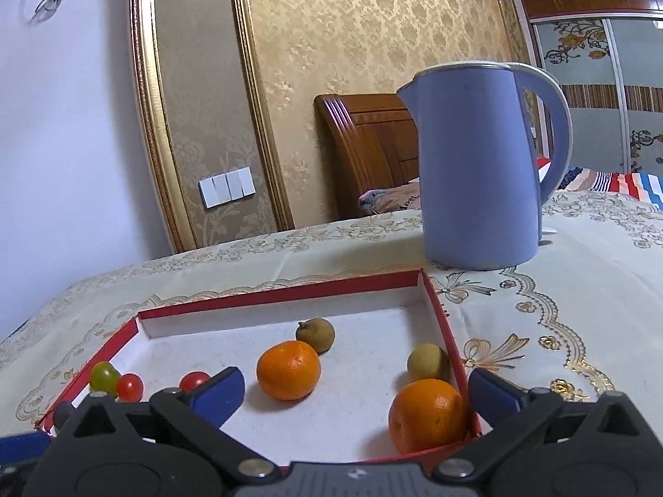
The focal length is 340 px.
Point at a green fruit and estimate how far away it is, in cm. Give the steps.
Pixel: (316, 332)
Endpoints: (300, 322), (332, 343)
Size in pixels = sqrt((332 - 300)^2 + (343 - 322)^2) = 38 px
Real size ≈ 3.0 cm
Depth = focal length * real size / size in pixels = 340 * 3.0 / 38 = 26.8 cm
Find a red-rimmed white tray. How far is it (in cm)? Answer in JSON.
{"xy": [379, 316], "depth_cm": 30.7}
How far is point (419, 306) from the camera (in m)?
0.307
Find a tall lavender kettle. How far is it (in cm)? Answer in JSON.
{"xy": [483, 194], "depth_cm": 33.9}
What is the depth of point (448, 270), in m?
0.375
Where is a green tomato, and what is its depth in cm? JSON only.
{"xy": [103, 380], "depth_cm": 23.7}
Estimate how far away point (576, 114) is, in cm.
251.2
